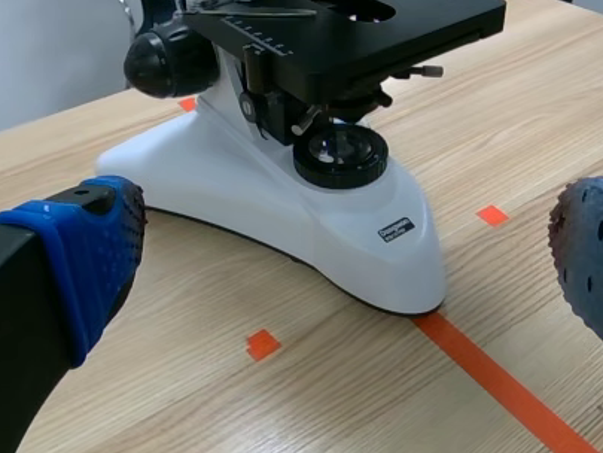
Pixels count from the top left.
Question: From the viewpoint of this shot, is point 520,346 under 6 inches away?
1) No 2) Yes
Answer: 1

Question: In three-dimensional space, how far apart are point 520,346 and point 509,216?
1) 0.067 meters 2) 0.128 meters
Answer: 2

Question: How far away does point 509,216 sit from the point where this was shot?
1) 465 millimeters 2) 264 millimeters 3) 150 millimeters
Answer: 1

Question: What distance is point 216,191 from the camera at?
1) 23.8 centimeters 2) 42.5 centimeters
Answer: 2

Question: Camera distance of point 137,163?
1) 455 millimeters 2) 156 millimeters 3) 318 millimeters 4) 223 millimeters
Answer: 1

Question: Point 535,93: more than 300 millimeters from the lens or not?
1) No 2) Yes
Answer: 2

